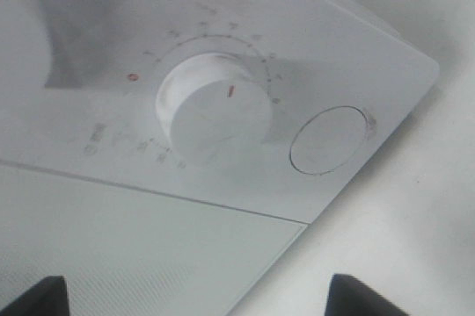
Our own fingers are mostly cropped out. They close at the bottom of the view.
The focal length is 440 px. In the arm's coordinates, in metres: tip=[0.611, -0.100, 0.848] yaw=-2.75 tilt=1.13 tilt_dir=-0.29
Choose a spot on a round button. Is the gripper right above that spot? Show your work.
Round button: pixel (327, 141)
Spot straight below the gripper: (438, 306)
Error right in the picture ≈ -0.013 m
Error up in the picture ≈ 0.068 m
Picture right, in the arm's axes = (cos(yaw), sin(yaw)) = (cos(-2.75), sin(-2.75)) = (-0.924, -0.382)
Picture up, in the arm's axes = (-sin(yaw), cos(yaw)) = (0.382, -0.924)
Move = error right × picture right + error up × picture up = -0.013 × (-0.924, -0.382) + 0.068 × (0.382, -0.924) = (0.038, -0.058) m
Goal = tip + move = (0.611, -0.100) + (0.038, -0.058) = (0.649, -0.158) m
Length of the move = √(0.038² + (-0.058)²) = 0.069 m
Lined up (within 0.02 m)? 0.069 ≥ 0.02, so no
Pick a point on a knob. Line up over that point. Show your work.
Knob: pixel (207, 109)
Spot straight below the gripper: (438, 306)
Error right in the picture ≈ -0.001 m
Error up in the picture ≈ 0.061 m
Picture right, in the arm's axes = (cos(yaw), sin(yaw)) = (cos(-2.75), sin(-2.75)) = (-0.924, -0.382)
Picture up, in the arm's axes = (-sin(yaw), cos(yaw)) = (0.382, -0.924)
Move = error right × picture right + error up × picture up = -0.001 × (-0.924, -0.382) + 0.061 × (0.382, -0.924) = (0.024, -0.056) m
Goal = tip + move = (0.611, -0.100) + (0.024, -0.056) = (0.635, -0.156) m
Length of the move = √(0.024² + (-0.056)²) = 0.061 m
Lined up before moving (within 0.02 m)? 0.061 ≥ 0.02, so no
